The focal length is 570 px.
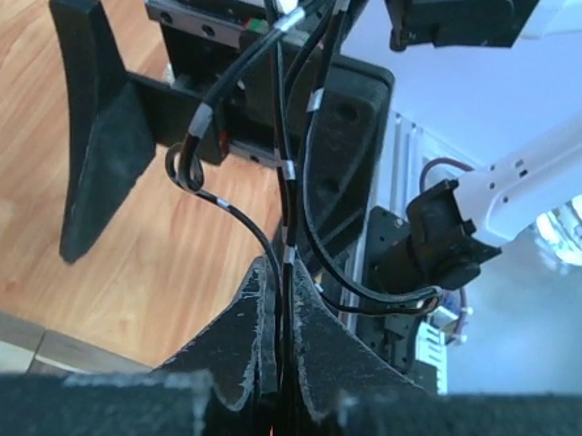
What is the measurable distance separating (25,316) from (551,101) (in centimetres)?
71.3

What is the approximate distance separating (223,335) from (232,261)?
46.1 centimetres

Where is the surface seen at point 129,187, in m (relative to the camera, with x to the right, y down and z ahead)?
(-0.082, -0.015, 0.285)

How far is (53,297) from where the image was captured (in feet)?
1.44

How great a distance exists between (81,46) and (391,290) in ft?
1.50

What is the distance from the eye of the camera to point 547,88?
2.553 feet

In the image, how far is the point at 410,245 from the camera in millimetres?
587

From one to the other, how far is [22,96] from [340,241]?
1.296 ft

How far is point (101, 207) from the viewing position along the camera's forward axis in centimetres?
26.8

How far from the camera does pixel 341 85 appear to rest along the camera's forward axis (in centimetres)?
19.7

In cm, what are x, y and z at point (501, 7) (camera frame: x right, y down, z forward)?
(10.1, -10.1, 26.9)

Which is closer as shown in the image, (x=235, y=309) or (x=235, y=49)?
(x=235, y=309)

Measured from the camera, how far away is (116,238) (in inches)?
19.47

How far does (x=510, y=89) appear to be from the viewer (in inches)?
31.19

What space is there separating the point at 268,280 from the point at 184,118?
16.6 cm

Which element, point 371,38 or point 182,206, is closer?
point 182,206

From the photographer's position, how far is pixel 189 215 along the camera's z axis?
55.0 centimetres

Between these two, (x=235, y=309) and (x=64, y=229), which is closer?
(x=235, y=309)

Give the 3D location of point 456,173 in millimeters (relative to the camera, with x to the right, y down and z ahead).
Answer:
(250, -68, 858)

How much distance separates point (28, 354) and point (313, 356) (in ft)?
1.18

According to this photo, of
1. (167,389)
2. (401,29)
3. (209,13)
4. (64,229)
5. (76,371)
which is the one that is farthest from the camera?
(76,371)

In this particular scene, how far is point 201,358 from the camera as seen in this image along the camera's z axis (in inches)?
3.24

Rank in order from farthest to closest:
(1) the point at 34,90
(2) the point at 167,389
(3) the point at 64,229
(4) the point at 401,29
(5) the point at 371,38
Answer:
(5) the point at 371,38 > (1) the point at 34,90 > (4) the point at 401,29 > (3) the point at 64,229 > (2) the point at 167,389
